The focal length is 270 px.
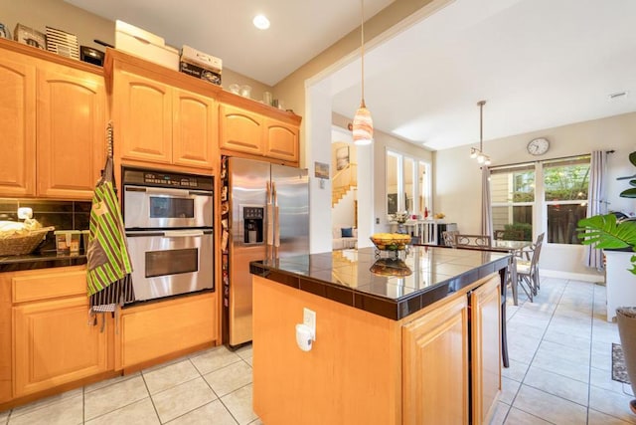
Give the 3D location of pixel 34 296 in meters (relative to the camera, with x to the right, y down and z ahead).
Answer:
(-1.76, 0.52, 1.66)

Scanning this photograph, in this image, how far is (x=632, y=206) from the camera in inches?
170

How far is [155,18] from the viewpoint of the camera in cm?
227

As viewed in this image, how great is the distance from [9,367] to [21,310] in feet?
1.11

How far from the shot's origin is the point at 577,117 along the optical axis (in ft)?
15.2

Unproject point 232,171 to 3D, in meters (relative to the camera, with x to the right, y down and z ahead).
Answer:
(-0.75, -0.36, 2.32)

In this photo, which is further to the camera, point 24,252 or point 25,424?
point 24,252

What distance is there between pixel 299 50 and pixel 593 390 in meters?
3.63

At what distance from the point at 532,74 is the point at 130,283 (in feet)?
15.1

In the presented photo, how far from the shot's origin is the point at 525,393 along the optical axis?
1793 millimetres

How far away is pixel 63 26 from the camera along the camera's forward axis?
2117mm

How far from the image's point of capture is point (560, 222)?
5145 millimetres

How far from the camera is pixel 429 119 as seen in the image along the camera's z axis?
4.64 meters

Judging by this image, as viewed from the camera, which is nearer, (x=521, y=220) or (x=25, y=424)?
(x=25, y=424)

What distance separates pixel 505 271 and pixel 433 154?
214 inches

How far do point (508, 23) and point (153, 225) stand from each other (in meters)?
3.42

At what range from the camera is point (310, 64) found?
2.89 meters

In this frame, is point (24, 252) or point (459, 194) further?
point (459, 194)

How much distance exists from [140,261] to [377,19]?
270 centimetres

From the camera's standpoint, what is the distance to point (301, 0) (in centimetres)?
209

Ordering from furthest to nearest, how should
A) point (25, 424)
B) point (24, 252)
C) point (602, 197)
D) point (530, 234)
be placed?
1. point (530, 234)
2. point (602, 197)
3. point (24, 252)
4. point (25, 424)

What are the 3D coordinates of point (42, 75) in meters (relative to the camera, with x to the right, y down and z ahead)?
(-1.87, -0.93, 1.81)

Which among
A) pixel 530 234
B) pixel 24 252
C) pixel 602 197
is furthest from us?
pixel 530 234
